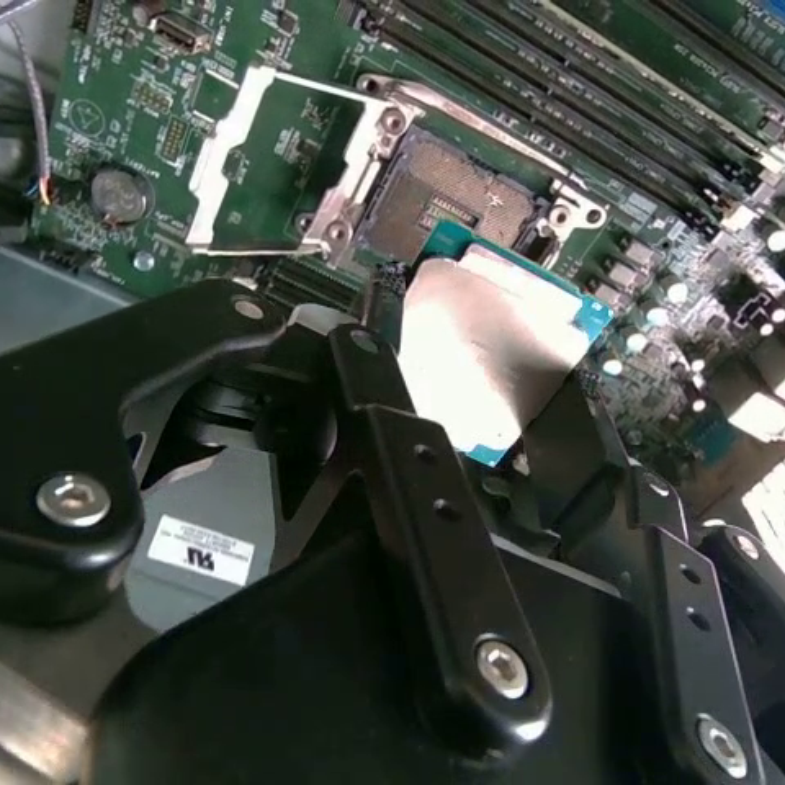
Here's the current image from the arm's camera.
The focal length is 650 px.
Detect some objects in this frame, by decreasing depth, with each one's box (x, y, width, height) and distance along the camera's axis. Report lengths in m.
black memory slot: [381, 7, 327, 211], 0.224 m
silver metal bracket: [186, 65, 238, 202], 0.222 m
black memory slot: [463, 0, 278, 182], 0.214 m
gray cable: [7, 21, 44, 162], 0.206 m

